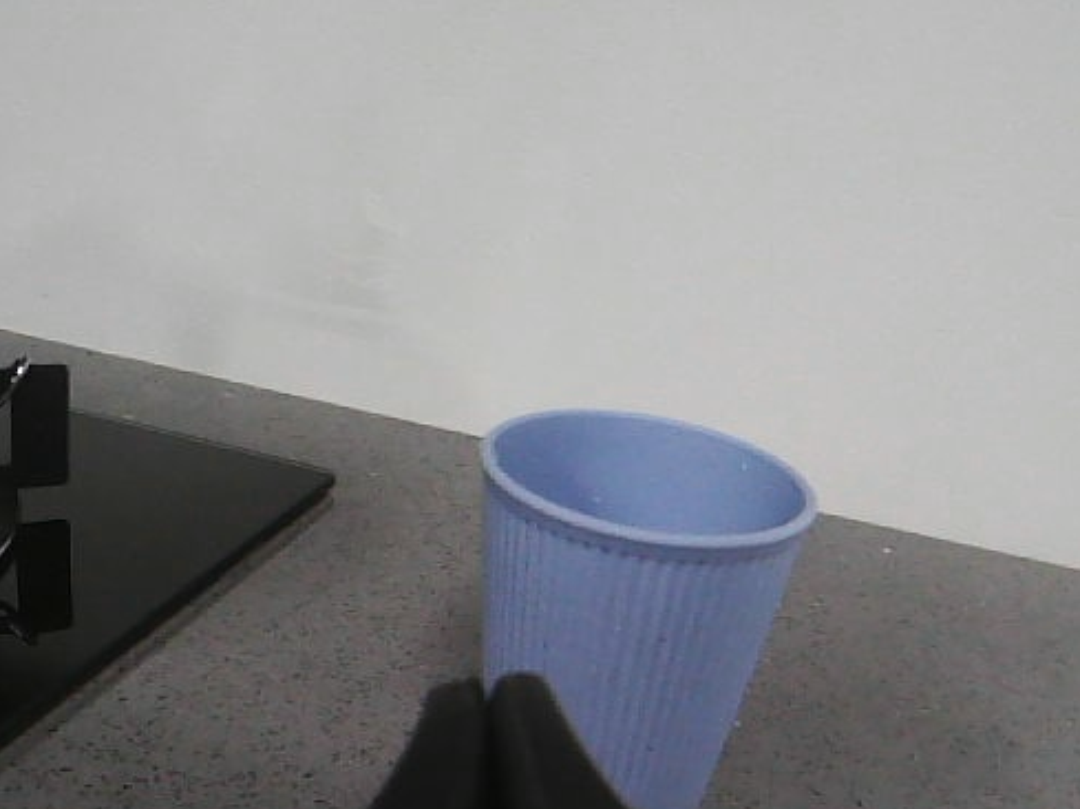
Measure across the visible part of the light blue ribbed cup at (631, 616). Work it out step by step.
True size ≈ 6.8 cm
Opposite edges: (485, 559), (754, 665)
Size in the image = sqrt((754 - 485)^2 + (665 - 559)^2) = 289 px
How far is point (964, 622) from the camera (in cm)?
44.4
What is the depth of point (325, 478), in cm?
48.1
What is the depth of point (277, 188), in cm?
56.6
